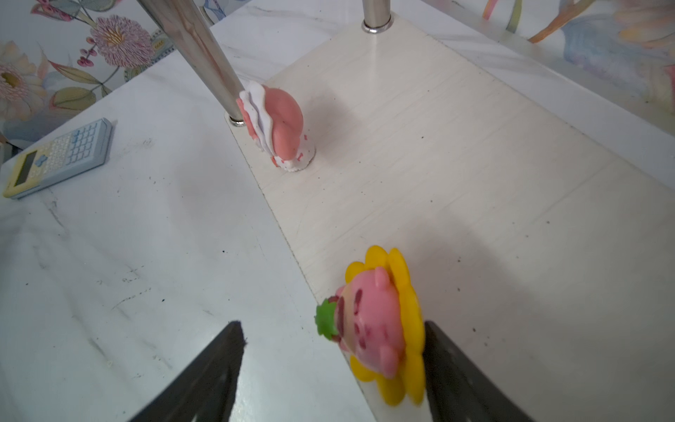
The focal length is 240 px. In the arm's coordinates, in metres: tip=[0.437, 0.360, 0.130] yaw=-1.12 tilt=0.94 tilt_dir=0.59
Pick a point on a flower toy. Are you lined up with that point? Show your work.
Flower toy: at (380, 321)
Going straight down, the gripper lands at: (334, 336)
Offset right in the picture ≈ 0.019 m
Offset up in the picture ≈ 0.005 m
Picture right, in the arm's axes = (cos(yaw), sin(yaw)) = (cos(-1.12), sin(-1.12)) = (0.436, -0.900)
Picture up, in the arm's axes = (-sin(yaw), cos(yaw)) = (0.900, 0.436)
Move = offset right × picture right + offset up × picture up = 0.019 × (0.436, -0.900) + 0.005 × (0.900, 0.436) = (0.013, -0.015) m
Goal = tip + move = (0.437, 0.360) + (0.013, -0.015) = (0.450, 0.345) m
Distance to move = √(0.013² + (-0.015)²) = 0.01985 m
Lined up (within 0.02 m)? 0.01985 < 0.02, so yes
